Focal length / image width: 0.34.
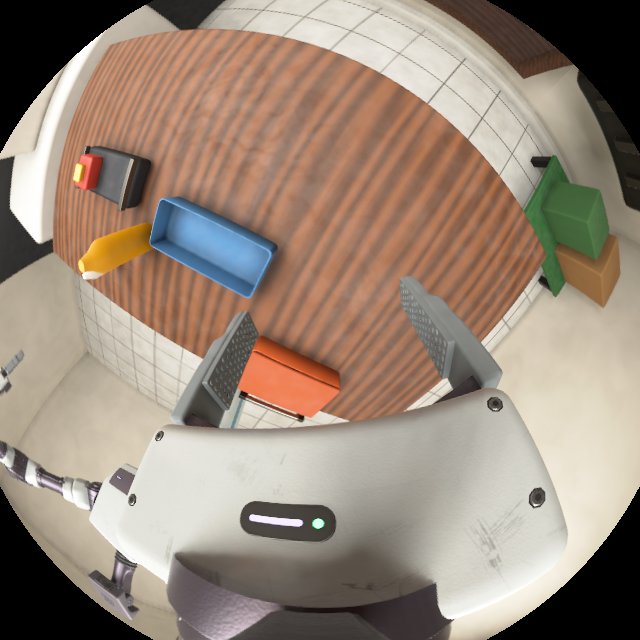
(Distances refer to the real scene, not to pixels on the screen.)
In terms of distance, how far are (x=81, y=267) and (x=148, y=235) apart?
0.490ft

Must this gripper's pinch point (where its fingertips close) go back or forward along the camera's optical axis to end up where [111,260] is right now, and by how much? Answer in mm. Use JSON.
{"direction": "forward", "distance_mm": 73}

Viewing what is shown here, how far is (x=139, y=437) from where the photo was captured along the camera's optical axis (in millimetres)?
1582

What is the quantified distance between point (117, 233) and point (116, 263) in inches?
2.09

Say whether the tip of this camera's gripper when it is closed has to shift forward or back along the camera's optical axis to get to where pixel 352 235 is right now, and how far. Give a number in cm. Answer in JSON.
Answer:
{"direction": "forward", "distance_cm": 17.9}

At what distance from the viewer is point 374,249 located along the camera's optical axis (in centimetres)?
33.5

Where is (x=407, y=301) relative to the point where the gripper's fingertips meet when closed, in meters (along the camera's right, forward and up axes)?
(0.050, -0.022, 0.003)

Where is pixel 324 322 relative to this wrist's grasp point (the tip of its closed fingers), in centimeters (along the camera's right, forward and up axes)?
(0.6, 26.6, -1.3)

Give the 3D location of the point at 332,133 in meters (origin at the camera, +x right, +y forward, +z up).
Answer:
(0.019, 0.239, 0.277)

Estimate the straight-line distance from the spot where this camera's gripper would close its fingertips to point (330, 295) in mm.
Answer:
239

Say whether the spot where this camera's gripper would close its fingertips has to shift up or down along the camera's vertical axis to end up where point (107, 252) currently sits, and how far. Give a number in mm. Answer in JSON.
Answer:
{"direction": "up", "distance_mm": 95}

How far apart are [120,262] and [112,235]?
0.050 metres

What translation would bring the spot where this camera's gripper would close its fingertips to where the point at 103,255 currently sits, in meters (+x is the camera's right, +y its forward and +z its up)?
(-0.331, 0.055, 0.090)

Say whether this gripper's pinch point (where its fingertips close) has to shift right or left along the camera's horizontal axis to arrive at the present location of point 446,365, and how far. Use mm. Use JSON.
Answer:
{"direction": "right", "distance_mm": 50}

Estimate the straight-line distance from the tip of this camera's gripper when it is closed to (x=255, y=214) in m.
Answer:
0.253

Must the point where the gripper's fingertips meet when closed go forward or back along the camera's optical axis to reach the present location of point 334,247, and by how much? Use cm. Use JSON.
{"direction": "forward", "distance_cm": 19.1}

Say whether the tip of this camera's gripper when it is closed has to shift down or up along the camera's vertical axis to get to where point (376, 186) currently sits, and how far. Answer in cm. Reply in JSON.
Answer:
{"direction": "up", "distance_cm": 19.6}

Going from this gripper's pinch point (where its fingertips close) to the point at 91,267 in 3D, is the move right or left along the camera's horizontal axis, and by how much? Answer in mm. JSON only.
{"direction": "left", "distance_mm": 346}

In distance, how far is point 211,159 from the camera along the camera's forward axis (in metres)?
0.256

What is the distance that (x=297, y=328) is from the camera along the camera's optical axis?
0.421 metres
